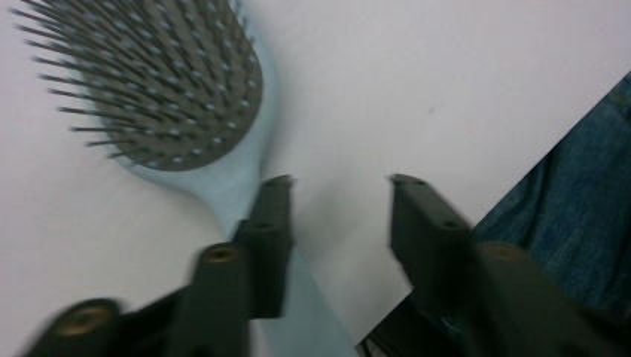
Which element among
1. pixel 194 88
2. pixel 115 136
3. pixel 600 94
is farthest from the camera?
pixel 600 94

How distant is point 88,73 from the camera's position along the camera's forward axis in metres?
0.11

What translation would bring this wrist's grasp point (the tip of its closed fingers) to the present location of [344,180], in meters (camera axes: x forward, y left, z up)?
(0.023, -0.003, 0.007)

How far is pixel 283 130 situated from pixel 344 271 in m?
0.07

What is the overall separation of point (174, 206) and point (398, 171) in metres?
0.10

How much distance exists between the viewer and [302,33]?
143 mm

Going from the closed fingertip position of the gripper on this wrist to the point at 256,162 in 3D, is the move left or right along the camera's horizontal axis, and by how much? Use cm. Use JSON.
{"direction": "left", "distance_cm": 2.9}

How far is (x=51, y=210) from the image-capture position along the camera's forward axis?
0.14 metres

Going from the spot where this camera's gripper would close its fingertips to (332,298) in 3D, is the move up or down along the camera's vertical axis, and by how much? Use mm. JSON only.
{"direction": "down", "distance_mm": 42}

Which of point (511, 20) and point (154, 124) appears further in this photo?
point (511, 20)

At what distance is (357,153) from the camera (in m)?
0.14

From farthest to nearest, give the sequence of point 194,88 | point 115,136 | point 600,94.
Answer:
point 600,94, point 115,136, point 194,88

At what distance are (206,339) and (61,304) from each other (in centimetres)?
12.6

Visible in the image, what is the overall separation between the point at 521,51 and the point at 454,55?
0.098 ft

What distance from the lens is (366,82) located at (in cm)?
14.1

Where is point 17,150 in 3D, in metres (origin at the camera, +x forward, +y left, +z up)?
(0.139, 0.129, 0.012)

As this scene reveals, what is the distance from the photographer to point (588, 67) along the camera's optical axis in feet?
0.46

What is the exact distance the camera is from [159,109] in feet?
0.36

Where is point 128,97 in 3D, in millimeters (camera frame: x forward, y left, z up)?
(114, 66, 29)

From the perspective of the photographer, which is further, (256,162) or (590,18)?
(590,18)

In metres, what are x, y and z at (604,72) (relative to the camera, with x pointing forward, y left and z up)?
(0.141, -0.127, 0.047)

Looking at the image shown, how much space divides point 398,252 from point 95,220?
124mm

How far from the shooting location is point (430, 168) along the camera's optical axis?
13.8 centimetres

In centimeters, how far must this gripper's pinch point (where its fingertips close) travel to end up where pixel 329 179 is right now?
2.5

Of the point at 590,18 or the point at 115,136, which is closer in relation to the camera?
the point at 115,136

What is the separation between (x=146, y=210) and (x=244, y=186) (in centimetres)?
5.9

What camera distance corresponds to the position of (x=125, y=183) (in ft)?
0.45
